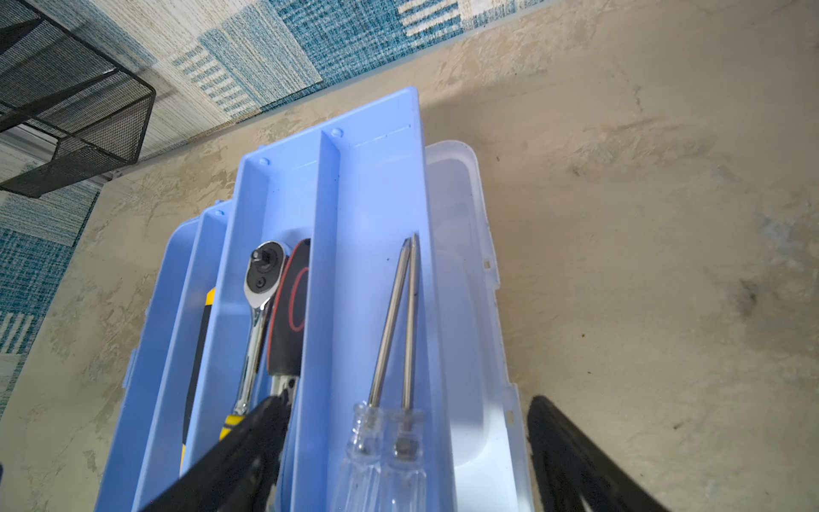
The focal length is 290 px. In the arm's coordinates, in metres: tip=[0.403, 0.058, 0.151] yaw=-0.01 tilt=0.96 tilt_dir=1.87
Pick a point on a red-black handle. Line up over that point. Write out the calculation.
Red-black handle: at (290, 310)
Spot straight below the gripper: (423, 413)
Error right in the picture ≈ -0.060 m
Error up in the picture ≈ 0.041 m
Picture right, in the arm's axes = (cos(yaw), sin(yaw)) = (cos(-0.01), sin(-0.01)) = (1.000, -0.010)
Picture up, in the arm's axes = (-sin(yaw), cos(yaw)) = (0.010, 1.000)
Move = error right · picture right + error up · picture up = -0.060 · (1.000, -0.010) + 0.041 · (0.010, 1.000) = (-0.060, 0.042) m
Target = tip + move = (0.403, 0.058) + (-0.060, 0.042) = (0.343, 0.100) m
Length of the move = √((-0.060)² + 0.042²) = 0.073 m
Lined up to begin with (within 0.02 m)? 0.073 ≥ 0.02, so no
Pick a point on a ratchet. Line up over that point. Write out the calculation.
Ratchet: at (259, 284)
Spot straight below the gripper: (423, 413)
Error right in the picture ≈ -0.086 m
Error up in the picture ≈ 0.058 m
Picture right, in the arm's axes = (cos(yaw), sin(yaw)) = (cos(-0.01), sin(-0.01)) = (1.000, -0.010)
Picture up, in the arm's axes = (-sin(yaw), cos(yaw)) = (0.010, 1.000)
Move = error right · picture right + error up · picture up = -0.086 · (1.000, -0.010) + 0.058 · (0.010, 1.000) = (-0.085, 0.059) m
Target = tip + move = (0.403, 0.058) + (-0.085, 0.059) = (0.318, 0.117) m
Length of the move = √((-0.085)² + 0.059²) = 0.103 m
Lined up to begin with (within 0.02 m)? 0.103 ≥ 0.02, so no
